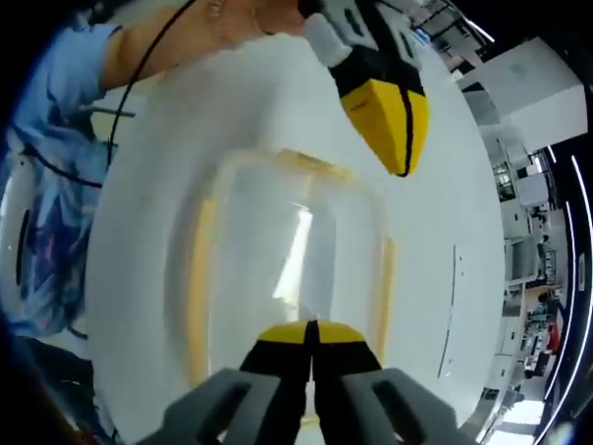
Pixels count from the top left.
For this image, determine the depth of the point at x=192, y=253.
17.1 centimeters
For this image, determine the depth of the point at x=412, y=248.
27.6 centimeters
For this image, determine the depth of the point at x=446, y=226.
33.0 centimeters
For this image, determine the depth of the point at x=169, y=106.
18.4 centimeters
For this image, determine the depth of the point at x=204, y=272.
17.2 centimeters
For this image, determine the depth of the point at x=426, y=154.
35.0 centimeters
